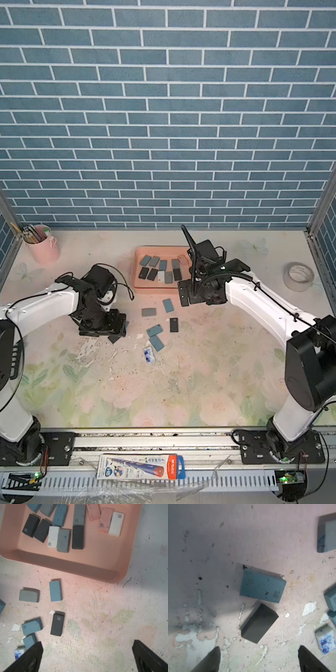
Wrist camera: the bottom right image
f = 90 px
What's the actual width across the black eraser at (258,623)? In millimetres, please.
27mm
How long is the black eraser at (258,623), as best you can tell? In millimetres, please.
44mm
